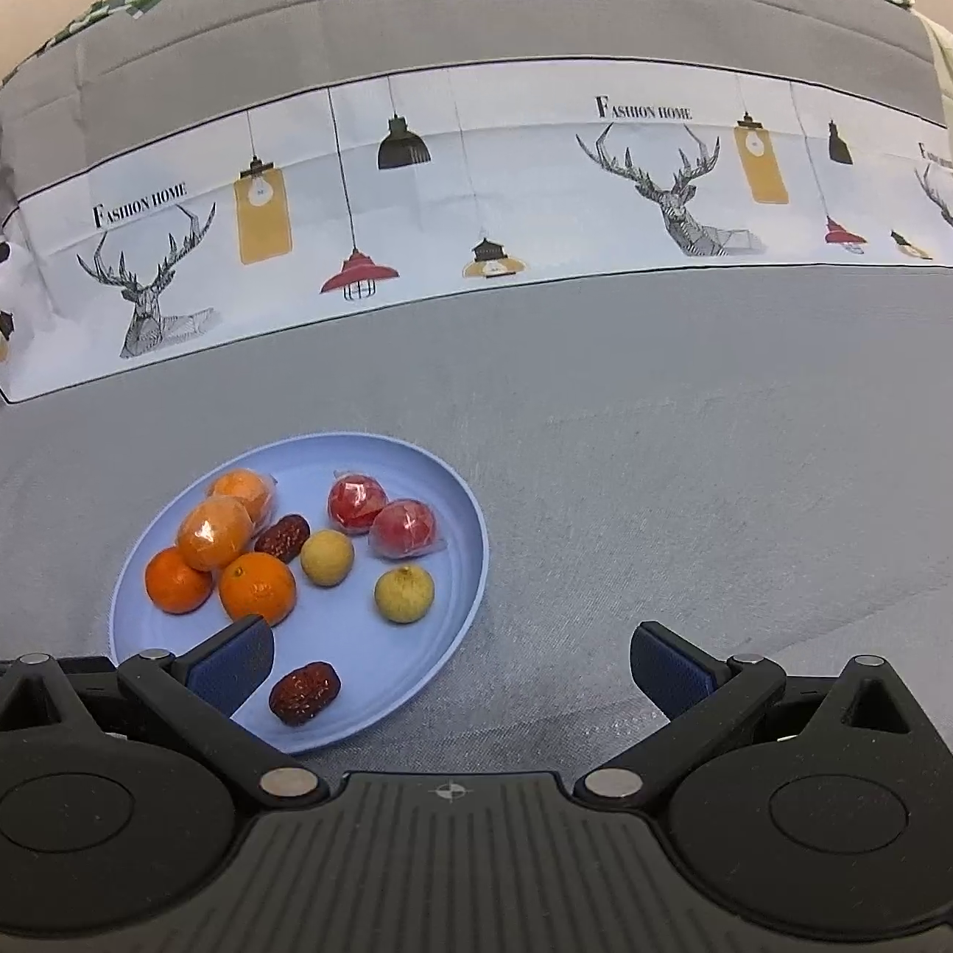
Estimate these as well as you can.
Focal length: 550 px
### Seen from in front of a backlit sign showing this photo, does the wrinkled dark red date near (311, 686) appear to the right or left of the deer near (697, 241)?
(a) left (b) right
(a)

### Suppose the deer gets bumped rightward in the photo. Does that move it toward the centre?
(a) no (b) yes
(a)

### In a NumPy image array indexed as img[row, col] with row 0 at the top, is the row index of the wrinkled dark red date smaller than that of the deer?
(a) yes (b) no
(b)

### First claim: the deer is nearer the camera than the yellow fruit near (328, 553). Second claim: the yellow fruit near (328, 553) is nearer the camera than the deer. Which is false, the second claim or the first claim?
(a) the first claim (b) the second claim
(a)

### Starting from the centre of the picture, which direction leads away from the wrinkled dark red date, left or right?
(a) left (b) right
(b)

